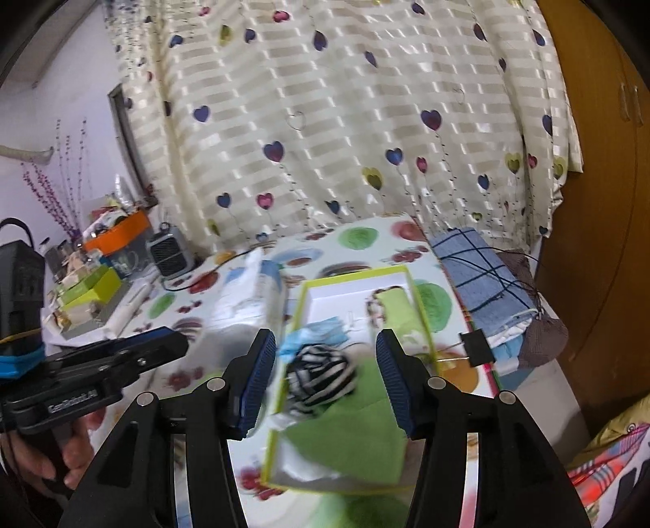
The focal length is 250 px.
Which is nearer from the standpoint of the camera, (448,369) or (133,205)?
(448,369)

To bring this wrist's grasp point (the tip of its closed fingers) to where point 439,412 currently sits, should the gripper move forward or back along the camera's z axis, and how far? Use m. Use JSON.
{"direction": "back", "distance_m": 0.069}

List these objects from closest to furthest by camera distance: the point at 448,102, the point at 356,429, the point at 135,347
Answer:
the point at 135,347 < the point at 356,429 < the point at 448,102

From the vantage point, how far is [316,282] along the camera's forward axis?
0.369 m

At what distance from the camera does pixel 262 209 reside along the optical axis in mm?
696

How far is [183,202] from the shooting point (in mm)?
658

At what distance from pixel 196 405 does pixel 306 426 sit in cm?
11.3

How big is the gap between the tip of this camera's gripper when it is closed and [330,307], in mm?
227

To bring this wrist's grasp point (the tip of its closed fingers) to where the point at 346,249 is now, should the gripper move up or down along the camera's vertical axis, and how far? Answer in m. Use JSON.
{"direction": "up", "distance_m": 0.081}

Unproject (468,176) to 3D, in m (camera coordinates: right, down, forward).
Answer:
(0.430, -0.285, 0.613)

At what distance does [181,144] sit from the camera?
1.904ft

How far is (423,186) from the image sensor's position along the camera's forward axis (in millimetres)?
643

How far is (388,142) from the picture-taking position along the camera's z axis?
0.565 m

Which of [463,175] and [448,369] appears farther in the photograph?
[463,175]

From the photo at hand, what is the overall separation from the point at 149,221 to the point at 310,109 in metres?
0.716

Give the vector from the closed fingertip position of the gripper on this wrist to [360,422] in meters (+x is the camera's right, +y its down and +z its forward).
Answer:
(0.025, 0.068, 0.021)

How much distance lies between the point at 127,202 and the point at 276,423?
0.955 m

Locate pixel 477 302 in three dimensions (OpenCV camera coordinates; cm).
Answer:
(36.8, 7.2, 51.5)

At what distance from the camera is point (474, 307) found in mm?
509

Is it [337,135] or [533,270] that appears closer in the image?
[337,135]

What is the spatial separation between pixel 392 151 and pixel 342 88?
21.2 cm

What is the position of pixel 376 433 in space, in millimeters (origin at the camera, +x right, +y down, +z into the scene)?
(37, 114, 147)

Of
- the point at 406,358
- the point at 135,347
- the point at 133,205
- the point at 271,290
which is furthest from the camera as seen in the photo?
the point at 133,205

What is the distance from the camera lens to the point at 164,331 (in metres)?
0.167

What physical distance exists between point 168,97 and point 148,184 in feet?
1.334

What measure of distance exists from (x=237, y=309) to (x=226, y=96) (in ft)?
2.001

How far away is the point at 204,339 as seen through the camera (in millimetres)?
366
